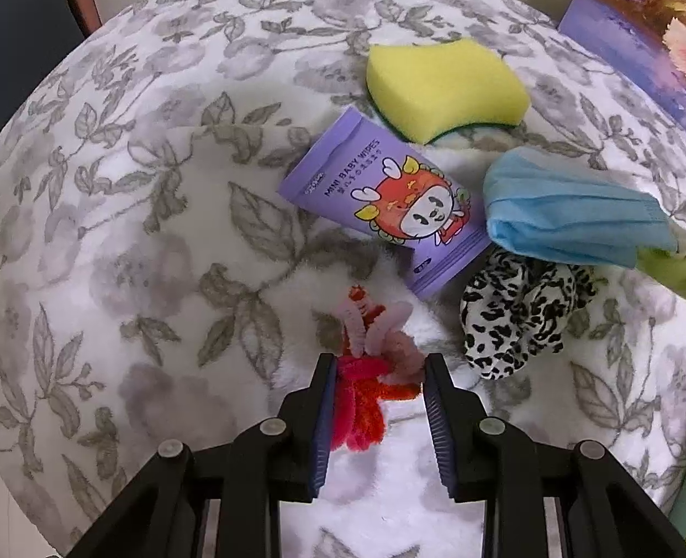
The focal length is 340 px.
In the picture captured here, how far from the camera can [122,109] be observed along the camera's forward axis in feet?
0.673

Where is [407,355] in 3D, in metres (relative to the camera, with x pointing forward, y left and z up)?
(0.112, -0.022, -0.026)

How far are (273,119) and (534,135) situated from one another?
0.181 meters

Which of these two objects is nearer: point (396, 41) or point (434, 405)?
point (434, 405)

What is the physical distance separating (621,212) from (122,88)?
1.169 feet

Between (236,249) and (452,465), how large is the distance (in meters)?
0.142

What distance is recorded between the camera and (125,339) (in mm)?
154

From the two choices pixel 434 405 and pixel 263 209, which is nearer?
pixel 434 405

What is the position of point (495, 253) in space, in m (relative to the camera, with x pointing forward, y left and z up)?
(0.145, -0.070, 0.012)

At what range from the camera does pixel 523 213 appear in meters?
0.121

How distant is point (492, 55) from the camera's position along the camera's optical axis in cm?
18.2

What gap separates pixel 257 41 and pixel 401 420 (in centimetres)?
29.1

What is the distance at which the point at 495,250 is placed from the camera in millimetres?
147

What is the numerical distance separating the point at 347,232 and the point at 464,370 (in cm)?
9.0

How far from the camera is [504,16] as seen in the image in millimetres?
254

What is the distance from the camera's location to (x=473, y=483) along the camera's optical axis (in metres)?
0.061

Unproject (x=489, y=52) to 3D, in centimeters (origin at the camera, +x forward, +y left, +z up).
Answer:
(18.3, -9.9, 16.0)

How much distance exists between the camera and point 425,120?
170 millimetres

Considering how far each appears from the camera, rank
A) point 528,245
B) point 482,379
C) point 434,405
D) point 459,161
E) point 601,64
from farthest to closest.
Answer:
1. point 601,64
2. point 459,161
3. point 482,379
4. point 528,245
5. point 434,405

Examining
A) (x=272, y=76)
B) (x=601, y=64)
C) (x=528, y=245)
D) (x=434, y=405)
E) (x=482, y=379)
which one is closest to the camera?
(x=434, y=405)

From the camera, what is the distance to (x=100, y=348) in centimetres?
15.2

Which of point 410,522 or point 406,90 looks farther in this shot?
point 406,90

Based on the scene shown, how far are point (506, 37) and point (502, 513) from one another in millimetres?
361
